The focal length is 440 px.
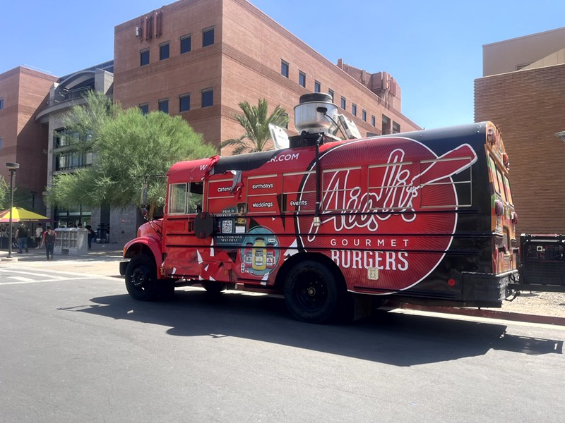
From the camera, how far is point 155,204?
934 inches

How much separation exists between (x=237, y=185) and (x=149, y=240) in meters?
2.86

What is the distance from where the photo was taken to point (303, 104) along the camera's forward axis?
28.7ft

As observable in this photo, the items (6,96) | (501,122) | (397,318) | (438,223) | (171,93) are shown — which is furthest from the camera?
(6,96)

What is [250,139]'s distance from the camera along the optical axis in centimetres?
2886

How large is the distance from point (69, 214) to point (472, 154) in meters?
44.9

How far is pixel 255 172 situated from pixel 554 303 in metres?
6.90

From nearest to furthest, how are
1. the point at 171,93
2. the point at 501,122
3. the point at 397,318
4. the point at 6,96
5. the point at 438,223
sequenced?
the point at 438,223 < the point at 397,318 < the point at 501,122 < the point at 171,93 < the point at 6,96

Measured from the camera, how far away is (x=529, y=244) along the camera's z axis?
29.1ft

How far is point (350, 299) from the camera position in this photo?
7527 millimetres

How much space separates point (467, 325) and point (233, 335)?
419cm

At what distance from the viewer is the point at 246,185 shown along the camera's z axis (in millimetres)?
8461

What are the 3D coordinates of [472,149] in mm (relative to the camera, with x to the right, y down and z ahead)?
(2721, -894, 6293)

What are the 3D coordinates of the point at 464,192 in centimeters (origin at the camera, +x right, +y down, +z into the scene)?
(260, -27, 629)

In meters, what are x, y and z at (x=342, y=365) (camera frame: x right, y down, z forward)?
(0.74, 1.88, 5.38)

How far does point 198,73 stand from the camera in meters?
33.1

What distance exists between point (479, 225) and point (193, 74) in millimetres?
30719

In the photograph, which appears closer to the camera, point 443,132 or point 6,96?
point 443,132

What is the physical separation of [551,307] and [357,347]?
5.11m

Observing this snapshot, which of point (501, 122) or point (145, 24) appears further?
point (145, 24)

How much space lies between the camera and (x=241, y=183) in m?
8.49

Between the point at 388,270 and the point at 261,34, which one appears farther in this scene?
the point at 261,34

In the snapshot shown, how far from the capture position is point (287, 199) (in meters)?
7.94
